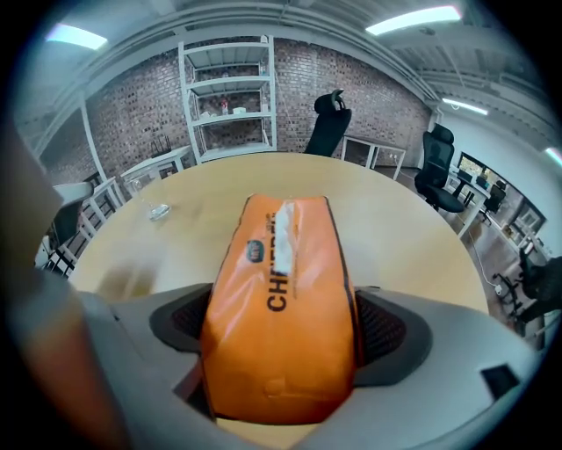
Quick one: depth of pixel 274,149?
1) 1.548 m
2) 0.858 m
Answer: 1
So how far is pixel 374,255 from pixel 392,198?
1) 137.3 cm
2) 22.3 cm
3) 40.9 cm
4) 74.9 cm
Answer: 2
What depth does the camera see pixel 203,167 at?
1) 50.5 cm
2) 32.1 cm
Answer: 1
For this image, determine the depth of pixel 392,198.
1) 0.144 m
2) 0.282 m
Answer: 2
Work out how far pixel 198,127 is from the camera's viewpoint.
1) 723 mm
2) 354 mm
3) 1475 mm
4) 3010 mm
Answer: 3
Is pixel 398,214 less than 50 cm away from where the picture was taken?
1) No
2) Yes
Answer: 2
